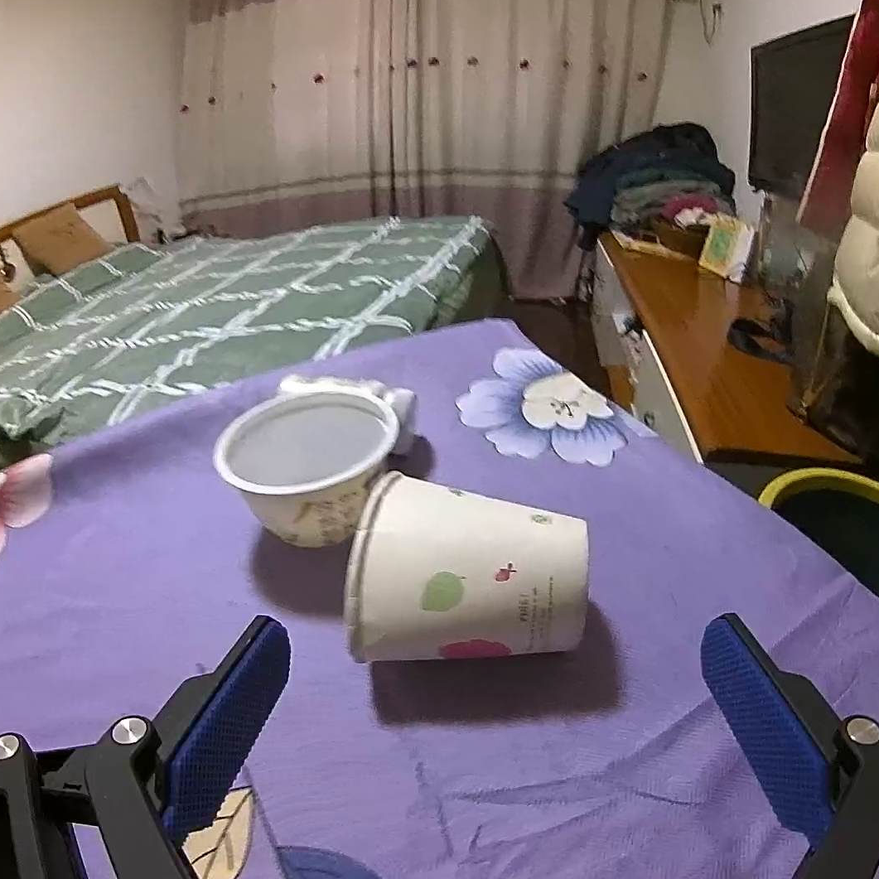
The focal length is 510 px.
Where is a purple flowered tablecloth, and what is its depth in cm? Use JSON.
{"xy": [577, 808], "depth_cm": 15.3}
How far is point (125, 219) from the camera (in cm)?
209.7
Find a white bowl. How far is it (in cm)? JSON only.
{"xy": [308, 469], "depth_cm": 27.4}
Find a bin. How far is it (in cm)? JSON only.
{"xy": [876, 552], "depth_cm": 39.1}
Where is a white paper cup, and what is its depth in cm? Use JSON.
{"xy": [470, 581], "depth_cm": 18.0}
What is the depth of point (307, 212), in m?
2.693
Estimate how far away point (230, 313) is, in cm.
111.8
